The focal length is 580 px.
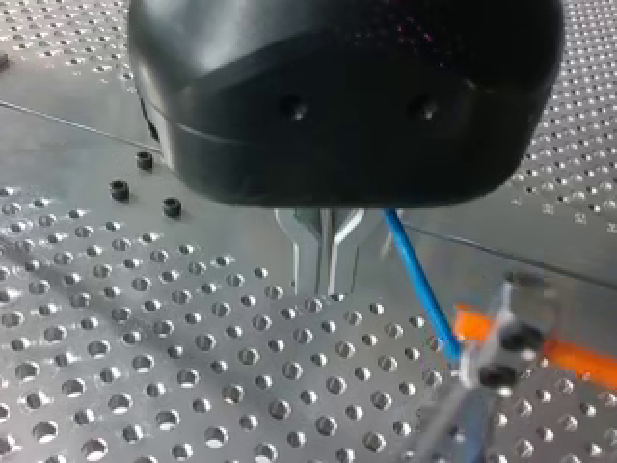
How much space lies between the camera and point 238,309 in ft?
0.892

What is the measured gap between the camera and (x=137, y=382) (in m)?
0.234

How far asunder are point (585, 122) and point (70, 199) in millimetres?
382

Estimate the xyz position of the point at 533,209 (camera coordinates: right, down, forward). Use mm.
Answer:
(139, -14, 372)

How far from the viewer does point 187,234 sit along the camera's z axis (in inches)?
11.90

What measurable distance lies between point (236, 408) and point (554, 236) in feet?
0.733

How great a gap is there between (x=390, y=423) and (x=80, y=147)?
0.232 metres

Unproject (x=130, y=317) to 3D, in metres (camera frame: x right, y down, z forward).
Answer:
(-0.080, 0.038, 0.257)

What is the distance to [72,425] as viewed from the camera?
0.217m

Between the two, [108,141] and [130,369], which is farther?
[108,141]

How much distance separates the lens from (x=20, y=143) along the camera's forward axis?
13.07 inches

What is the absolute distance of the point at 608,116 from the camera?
19.00 inches

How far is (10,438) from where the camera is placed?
0.685 feet

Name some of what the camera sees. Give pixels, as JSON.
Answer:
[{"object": "thin post", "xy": [423, 284]}, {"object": "small metal clip", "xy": [502, 338]}]

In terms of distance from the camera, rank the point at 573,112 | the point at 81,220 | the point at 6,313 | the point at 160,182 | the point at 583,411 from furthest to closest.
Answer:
the point at 573,112, the point at 160,182, the point at 81,220, the point at 583,411, the point at 6,313

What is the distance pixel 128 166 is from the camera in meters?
0.334

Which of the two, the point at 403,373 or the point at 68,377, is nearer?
the point at 68,377

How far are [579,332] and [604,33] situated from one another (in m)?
0.434
